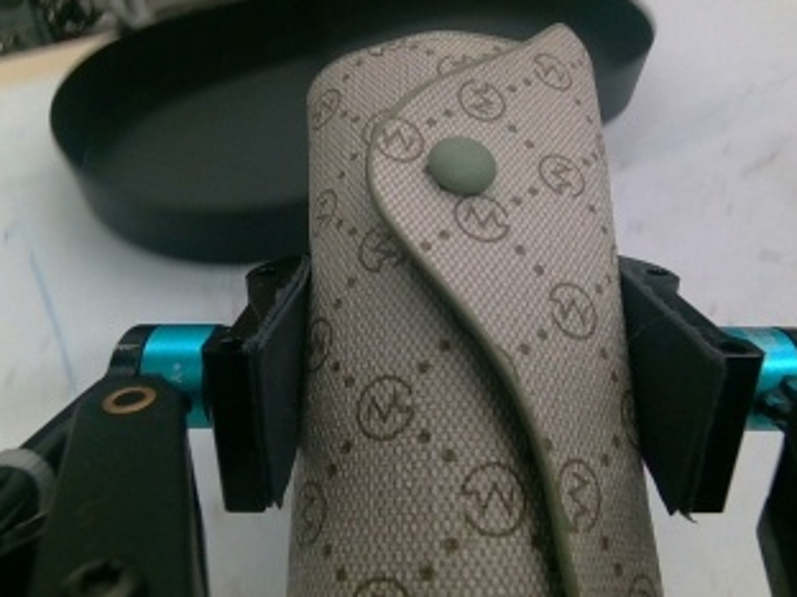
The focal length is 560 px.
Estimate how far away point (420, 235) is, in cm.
8.2
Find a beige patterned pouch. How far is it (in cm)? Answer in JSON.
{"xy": [471, 491], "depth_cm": 7.2}
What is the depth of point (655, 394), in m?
0.085
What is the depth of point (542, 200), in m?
0.089
